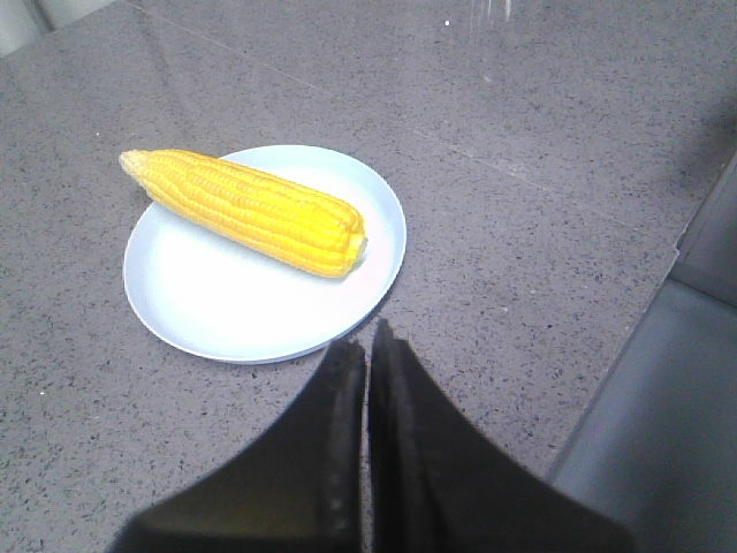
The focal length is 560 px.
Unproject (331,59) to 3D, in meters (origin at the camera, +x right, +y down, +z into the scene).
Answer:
(-0.037, -0.184, 0.543)

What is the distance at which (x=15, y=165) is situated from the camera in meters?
0.472

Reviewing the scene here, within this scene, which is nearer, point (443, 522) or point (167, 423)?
point (443, 522)

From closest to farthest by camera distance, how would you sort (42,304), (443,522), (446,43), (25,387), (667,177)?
(443,522) < (25,387) < (42,304) < (667,177) < (446,43)

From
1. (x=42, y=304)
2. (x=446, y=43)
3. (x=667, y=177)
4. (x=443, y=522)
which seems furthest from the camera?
(x=446, y=43)

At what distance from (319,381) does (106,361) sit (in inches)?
11.36

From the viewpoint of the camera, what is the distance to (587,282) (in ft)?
1.160

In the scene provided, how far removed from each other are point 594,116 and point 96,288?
0.394 m

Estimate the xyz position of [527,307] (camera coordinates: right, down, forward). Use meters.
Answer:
(0.097, 0.034, 0.346)

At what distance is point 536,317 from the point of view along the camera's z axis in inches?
13.41

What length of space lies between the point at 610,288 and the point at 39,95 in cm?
52.7

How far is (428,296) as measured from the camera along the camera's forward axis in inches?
14.00

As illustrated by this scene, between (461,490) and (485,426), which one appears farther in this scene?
(485,426)

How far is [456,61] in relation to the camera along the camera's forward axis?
0.523 metres

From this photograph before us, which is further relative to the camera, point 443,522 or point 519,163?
point 519,163

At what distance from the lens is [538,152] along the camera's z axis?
434mm

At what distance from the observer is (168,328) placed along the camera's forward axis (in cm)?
33.8

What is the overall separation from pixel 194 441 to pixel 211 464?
0.017m

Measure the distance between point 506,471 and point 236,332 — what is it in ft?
0.947

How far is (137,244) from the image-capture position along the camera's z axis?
379mm

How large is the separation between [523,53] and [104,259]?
398 millimetres

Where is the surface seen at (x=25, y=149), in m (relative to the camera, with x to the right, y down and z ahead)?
(-0.293, -0.087, 0.486)

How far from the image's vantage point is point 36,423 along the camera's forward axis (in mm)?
320
